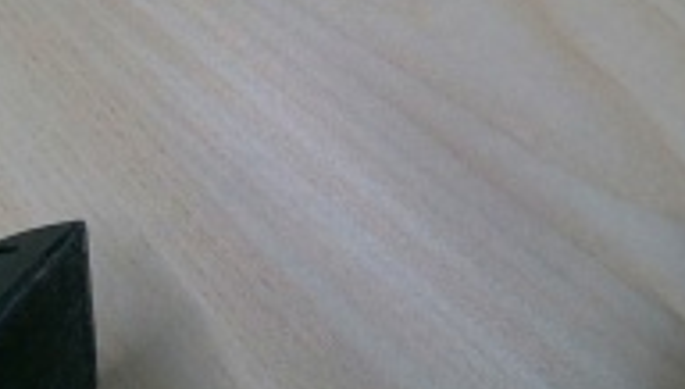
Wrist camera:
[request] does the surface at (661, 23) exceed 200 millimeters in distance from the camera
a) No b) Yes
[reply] a) No
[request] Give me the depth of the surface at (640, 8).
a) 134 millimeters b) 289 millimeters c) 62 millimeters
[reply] a) 134 millimeters
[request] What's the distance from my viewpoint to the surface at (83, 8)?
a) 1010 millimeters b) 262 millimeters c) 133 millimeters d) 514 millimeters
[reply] c) 133 millimeters
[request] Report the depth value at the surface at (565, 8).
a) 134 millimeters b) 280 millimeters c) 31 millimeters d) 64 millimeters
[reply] a) 134 millimeters
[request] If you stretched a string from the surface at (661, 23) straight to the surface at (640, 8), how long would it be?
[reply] 4 millimeters
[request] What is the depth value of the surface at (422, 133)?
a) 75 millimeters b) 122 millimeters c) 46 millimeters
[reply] b) 122 millimeters
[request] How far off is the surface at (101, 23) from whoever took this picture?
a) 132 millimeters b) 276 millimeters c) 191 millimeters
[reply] a) 132 millimeters
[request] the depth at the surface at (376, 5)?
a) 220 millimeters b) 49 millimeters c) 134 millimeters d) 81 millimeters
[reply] c) 134 millimeters
